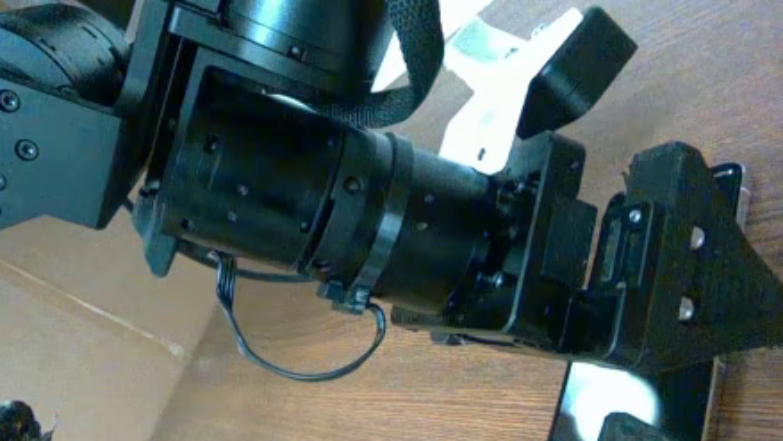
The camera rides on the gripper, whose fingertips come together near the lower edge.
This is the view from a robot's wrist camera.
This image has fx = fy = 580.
**Question:** Which side would I find the black phone on relative to my fingers, left or right?
[a] left
[b] right
**Answer:** b

**Question:** Compute the distance along the gripper's forward axis from the finger tips to the black phone.
[a] 10.9 cm
[b] 21.5 cm
**Answer:** a

